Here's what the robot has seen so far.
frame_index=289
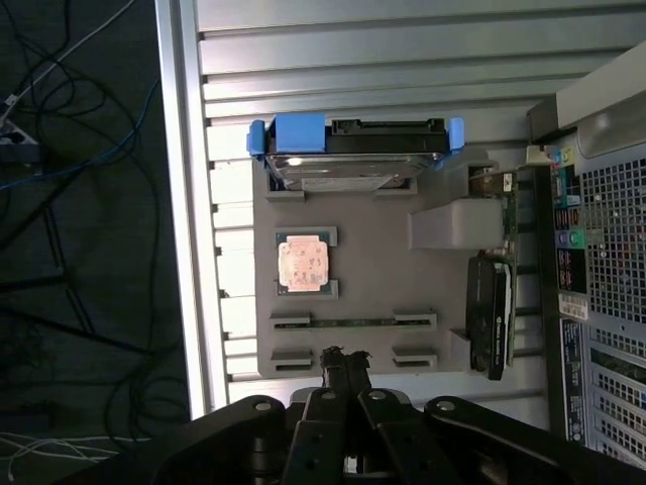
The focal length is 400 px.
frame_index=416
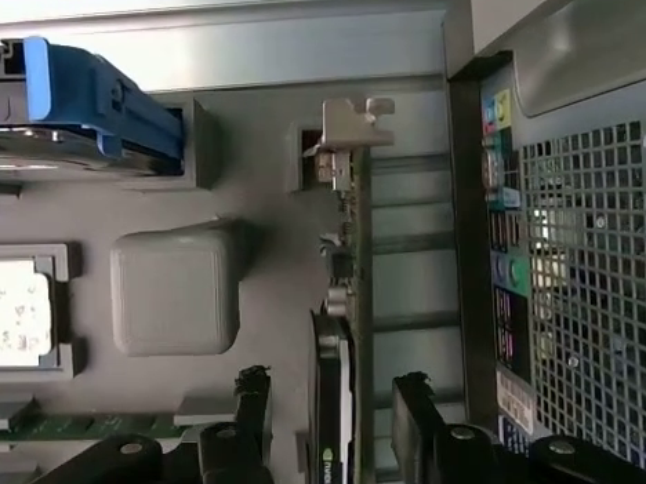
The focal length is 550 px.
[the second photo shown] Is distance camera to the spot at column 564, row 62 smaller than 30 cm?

yes

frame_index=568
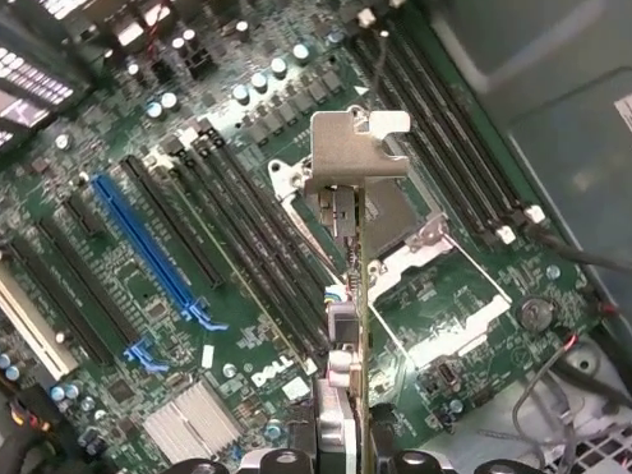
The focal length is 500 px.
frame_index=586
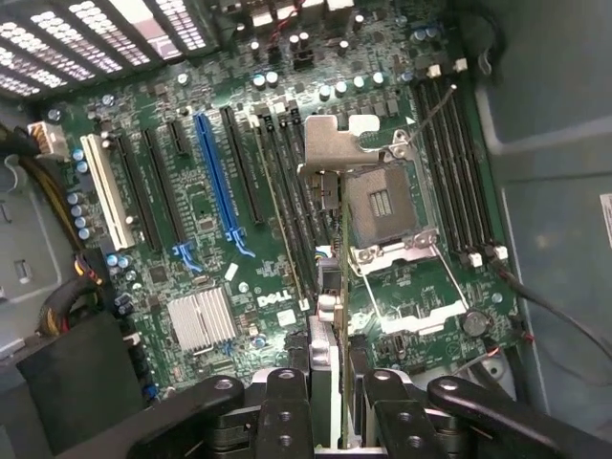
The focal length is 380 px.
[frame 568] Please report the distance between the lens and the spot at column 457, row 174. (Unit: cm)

29.7 cm

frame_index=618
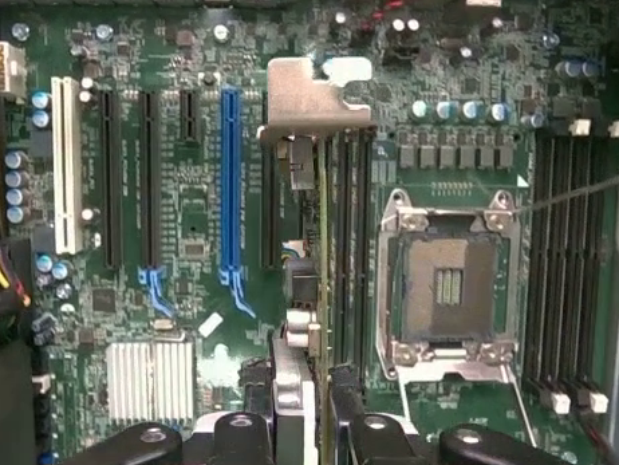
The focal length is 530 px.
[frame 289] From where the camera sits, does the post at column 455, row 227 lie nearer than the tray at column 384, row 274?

yes

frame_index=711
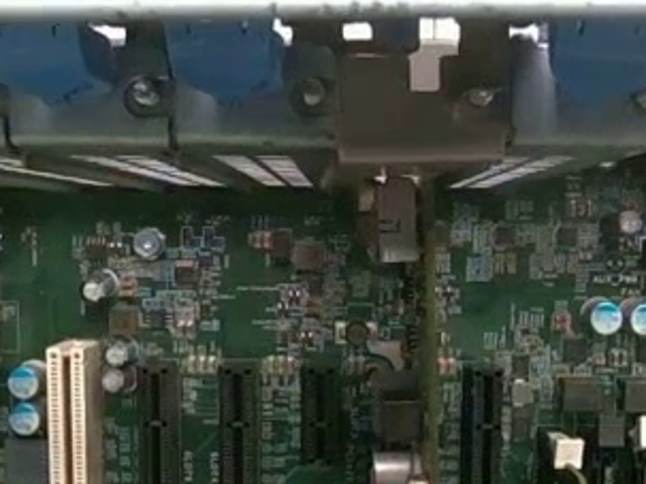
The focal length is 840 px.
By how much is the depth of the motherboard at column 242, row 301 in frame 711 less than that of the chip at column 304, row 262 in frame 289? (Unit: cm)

13.7 cm

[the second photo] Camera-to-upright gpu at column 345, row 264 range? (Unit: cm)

19.5 cm

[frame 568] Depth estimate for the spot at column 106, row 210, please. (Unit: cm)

29.2 cm

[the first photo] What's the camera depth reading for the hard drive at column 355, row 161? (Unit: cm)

22.3 cm

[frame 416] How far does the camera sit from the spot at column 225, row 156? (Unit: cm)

26.0 cm

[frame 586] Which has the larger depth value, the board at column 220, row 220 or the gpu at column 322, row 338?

the board

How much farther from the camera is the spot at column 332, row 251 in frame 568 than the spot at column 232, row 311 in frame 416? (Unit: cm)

16.7 cm

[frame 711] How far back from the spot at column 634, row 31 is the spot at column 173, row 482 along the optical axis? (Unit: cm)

12.4 cm

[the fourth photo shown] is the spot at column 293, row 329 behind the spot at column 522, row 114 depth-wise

yes

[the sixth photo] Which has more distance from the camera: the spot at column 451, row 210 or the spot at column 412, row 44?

the spot at column 451, row 210

